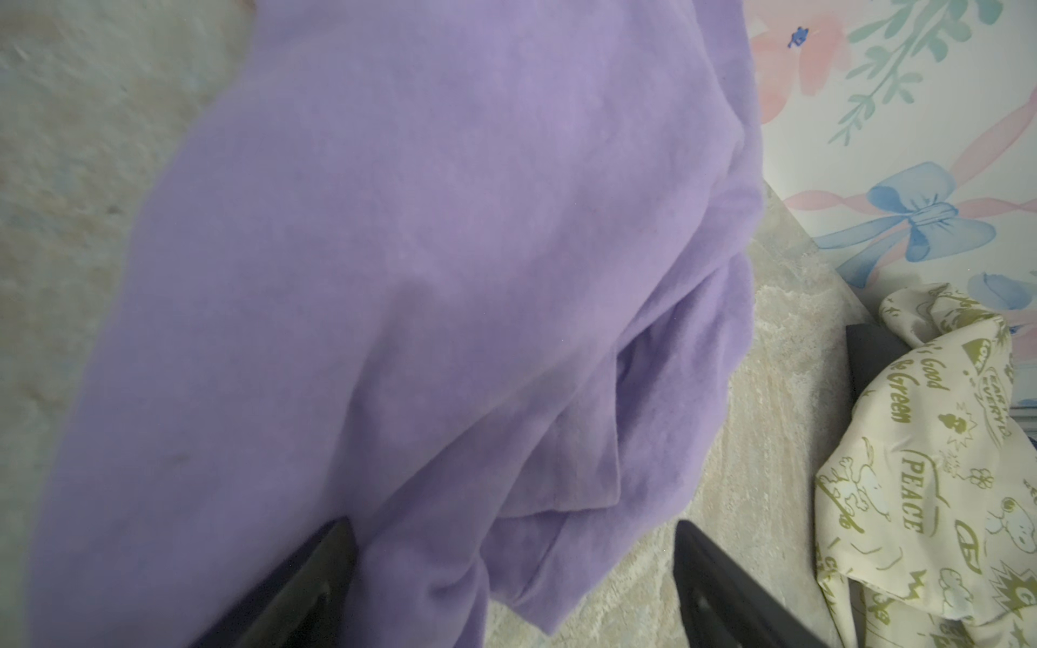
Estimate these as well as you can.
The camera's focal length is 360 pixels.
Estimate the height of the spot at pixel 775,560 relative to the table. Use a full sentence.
Measured up from the table, the spot at pixel 775,560 is at 0 mm.

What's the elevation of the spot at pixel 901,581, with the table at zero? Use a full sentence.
Measured up from the table, the spot at pixel 901,581 is at 35 mm.

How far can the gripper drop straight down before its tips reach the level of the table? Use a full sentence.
To bring its tips level with the table, the hand must descend 36 mm.

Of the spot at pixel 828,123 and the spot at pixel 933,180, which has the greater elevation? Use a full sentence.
Of the spot at pixel 828,123 and the spot at pixel 933,180, the spot at pixel 933,180 is higher.

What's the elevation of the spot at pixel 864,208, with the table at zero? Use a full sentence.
Relative to the table, the height of the spot at pixel 864,208 is 35 mm.

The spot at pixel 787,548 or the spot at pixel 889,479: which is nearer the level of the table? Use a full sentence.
Of the spot at pixel 787,548 and the spot at pixel 889,479, the spot at pixel 787,548 is lower.

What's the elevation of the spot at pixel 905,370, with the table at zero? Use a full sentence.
Measured up from the table, the spot at pixel 905,370 is at 49 mm.

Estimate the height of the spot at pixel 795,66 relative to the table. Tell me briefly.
The spot at pixel 795,66 is 46 mm above the table.

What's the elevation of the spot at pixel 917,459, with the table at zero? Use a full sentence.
Relative to the table, the height of the spot at pixel 917,459 is 50 mm.

